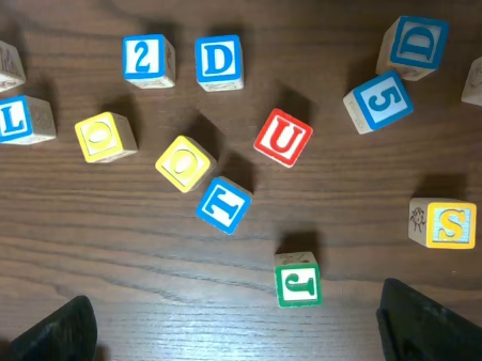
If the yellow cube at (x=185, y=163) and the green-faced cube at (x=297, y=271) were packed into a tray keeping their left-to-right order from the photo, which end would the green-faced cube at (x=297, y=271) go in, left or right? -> right
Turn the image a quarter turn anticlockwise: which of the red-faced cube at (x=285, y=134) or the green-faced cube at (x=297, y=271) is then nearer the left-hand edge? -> the red-faced cube
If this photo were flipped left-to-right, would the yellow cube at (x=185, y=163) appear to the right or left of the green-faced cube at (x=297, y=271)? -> right
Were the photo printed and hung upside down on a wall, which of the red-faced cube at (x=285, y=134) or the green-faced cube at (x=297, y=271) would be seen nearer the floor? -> the red-faced cube
